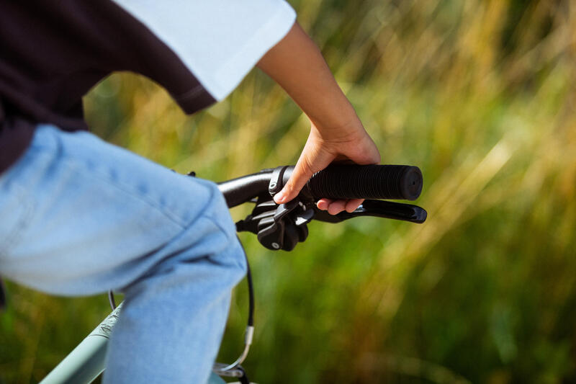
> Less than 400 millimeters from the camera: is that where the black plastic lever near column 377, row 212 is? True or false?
False.
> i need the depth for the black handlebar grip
~774 millimeters.
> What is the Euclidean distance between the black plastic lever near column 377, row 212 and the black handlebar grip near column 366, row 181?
~57 millimeters.
